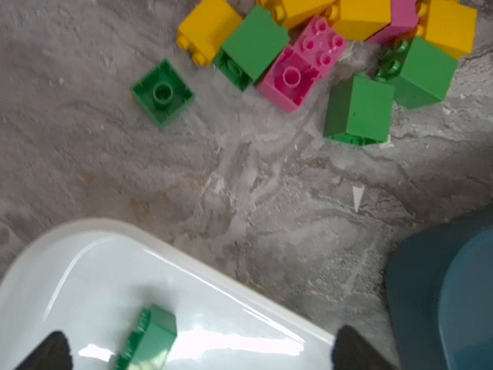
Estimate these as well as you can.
<question>With x increasing rightward, is the step dx from the image centre to the small green plastic brick located at 163,92 positive? Format: JSON</question>
<answer>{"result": "no"}</answer>
<question>Left or right: which direction should I push the small green plastic brick located at 163,92 to close its gap with the photo's centre line? Format: JSON</question>
<answer>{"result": "right"}</answer>
